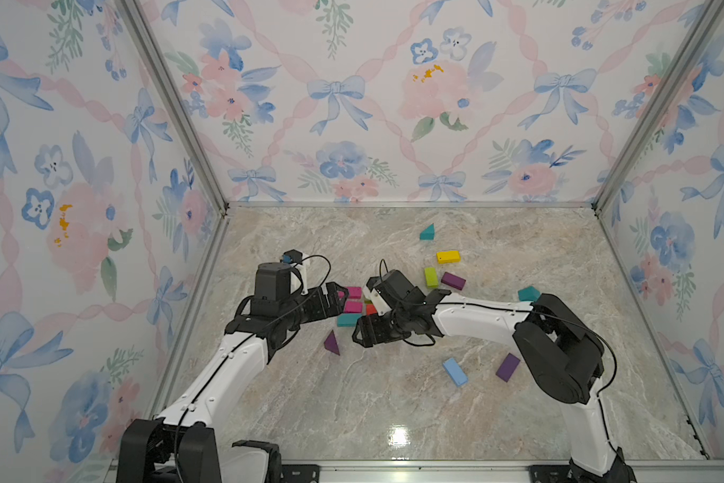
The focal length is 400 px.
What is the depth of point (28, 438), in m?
0.594
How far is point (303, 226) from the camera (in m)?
1.183
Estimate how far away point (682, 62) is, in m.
0.890
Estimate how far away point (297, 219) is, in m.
1.196
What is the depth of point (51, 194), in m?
0.623
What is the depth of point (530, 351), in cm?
53.2
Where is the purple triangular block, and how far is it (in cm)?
(331, 343), 92.6 cm
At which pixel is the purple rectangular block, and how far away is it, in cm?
(507, 369), 90.4 cm
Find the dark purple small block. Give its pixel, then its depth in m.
(458, 282), 1.057 m
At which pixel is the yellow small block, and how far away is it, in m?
(443, 258), 1.101 m
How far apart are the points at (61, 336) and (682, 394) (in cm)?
126.8
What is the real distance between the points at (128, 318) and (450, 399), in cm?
70.1
